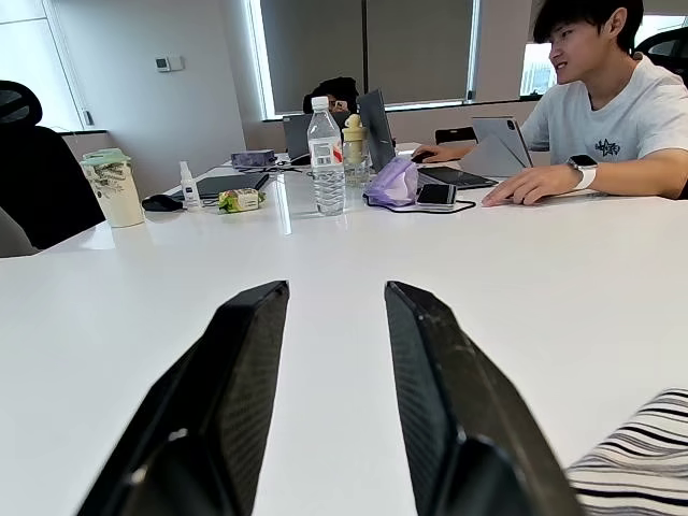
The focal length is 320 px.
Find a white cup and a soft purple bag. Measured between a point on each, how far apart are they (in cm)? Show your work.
White cup: pixel (105, 167), depth ≈ 61.3 cm
Soft purple bag: pixel (395, 185), depth ≈ 67.5 cm
Gap across the image ≈ 55.4 cm
Depth gap = 67.5 − 61.3 = 6.2 cm
Straight-line distance = √(gap across the image² + depth gap²) = √(55.4² + 6.2²) = 55.7 cm
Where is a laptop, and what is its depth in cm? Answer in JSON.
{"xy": [383, 142], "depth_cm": 84.7}
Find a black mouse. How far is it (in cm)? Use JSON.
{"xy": [156, 203], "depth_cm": 77.0}
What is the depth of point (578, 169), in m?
0.600
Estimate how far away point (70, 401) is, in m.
0.252
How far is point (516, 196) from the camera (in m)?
0.608
